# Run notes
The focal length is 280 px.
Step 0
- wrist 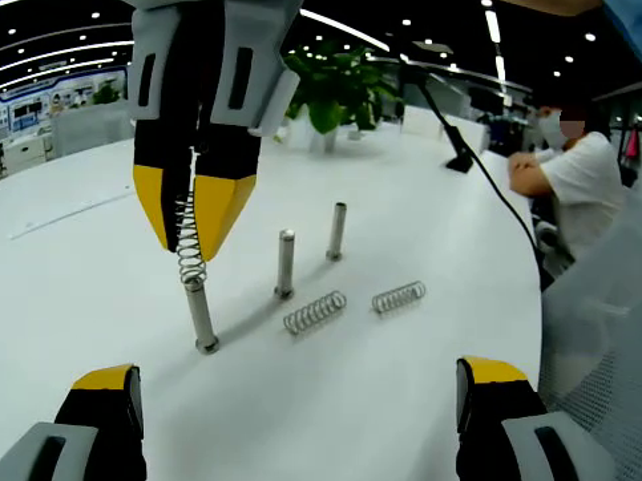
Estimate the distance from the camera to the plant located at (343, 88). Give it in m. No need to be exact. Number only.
0.58
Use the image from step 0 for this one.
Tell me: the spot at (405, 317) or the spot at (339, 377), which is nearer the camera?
spot at (339, 377)
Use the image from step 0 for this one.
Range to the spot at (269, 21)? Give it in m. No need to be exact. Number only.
0.09
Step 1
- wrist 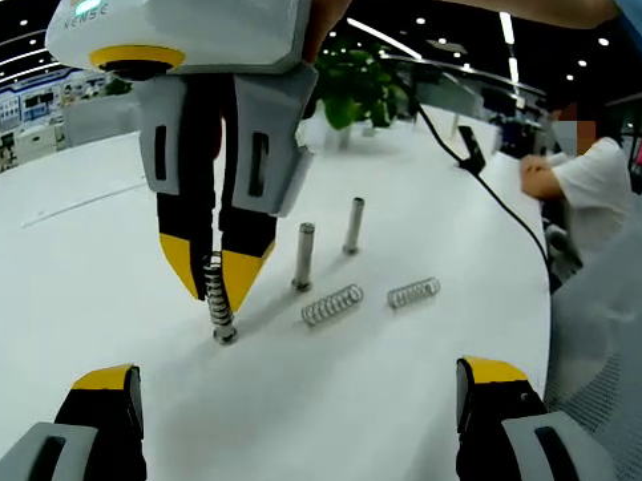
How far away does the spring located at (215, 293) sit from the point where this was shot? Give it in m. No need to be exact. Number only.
0.15
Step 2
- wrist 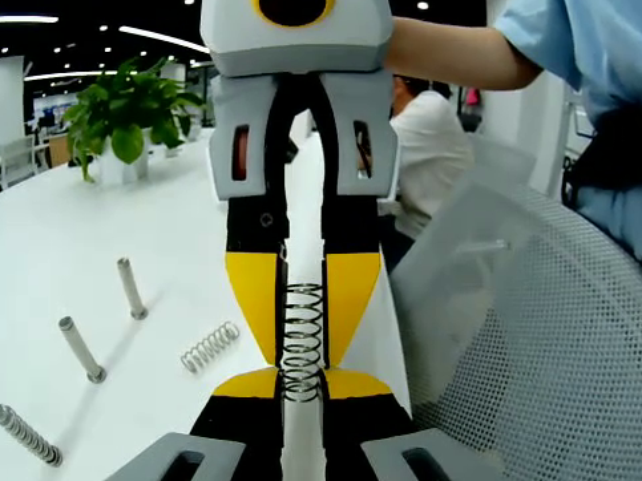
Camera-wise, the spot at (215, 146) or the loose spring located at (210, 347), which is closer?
spot at (215, 146)
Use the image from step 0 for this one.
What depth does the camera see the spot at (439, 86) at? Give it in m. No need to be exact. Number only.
4.65
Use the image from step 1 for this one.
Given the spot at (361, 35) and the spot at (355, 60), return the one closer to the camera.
spot at (355, 60)
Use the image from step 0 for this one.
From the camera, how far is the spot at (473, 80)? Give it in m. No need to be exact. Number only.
4.31
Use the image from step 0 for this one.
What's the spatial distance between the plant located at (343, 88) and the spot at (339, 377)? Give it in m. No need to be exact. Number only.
0.60
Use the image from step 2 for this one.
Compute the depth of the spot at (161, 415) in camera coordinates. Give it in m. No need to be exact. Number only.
0.14
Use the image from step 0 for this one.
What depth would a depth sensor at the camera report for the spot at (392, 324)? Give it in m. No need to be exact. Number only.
0.22
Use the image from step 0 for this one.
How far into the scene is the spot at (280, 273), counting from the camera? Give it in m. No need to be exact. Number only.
0.22
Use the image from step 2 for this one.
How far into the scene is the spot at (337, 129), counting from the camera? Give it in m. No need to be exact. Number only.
0.11
